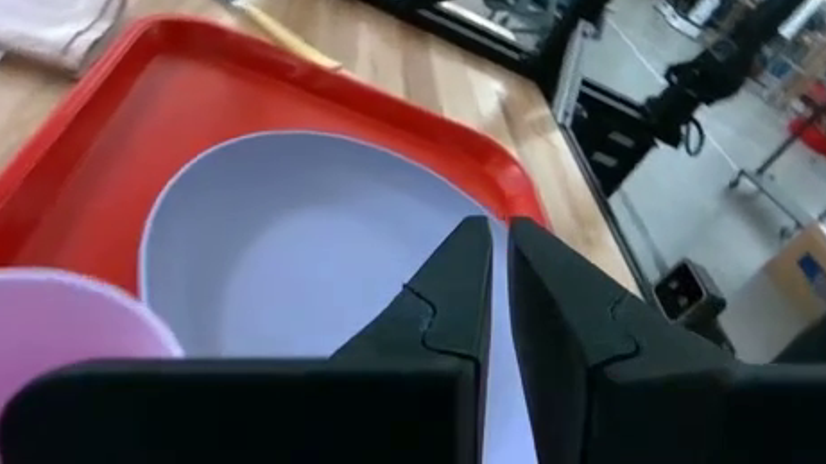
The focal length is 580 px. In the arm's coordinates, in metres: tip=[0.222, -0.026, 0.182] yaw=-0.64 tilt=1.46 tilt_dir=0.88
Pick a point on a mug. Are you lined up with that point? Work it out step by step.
Mug: pixel (0, 359)
Spot straight below the gripper: below the image
Error right in the image ≈ -0.099 m
Error up in the image ≈ 0.034 m
Image right, in the arm's axes = (cos(yaw), sin(yaw)) = (cos(-0.64), sin(-0.64)) = (0.802, -0.597)
Image up, in the arm's axes = (-sin(yaw), cos(yaw)) = (0.597, 0.802)
Move = error right × image right + error up × image up = -0.099 × (0.802, -0.597) + 0.034 × (0.597, 0.802) = (-0.059, 0.086) m
Target = tip + move = (0.222, -0.026) + (-0.059, 0.086) = (0.163, 0.060) m
Length of the move = √((-0.059)² + 0.086²) = 0.104 m
Lined up (within 0.02 m)? 0.104 ≥ 0.02, so no
